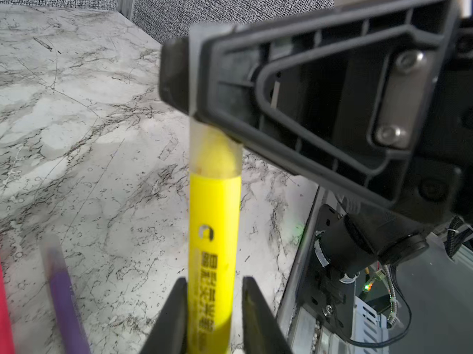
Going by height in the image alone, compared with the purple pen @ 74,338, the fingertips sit higher.
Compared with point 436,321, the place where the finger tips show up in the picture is higher.
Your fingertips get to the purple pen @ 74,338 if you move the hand 10.6 cm to the left, 11.4 cm down and 4.1 cm forward.
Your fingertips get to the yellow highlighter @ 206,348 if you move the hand 0.2 cm to the left, 0.1 cm down and 2.0 cm back.
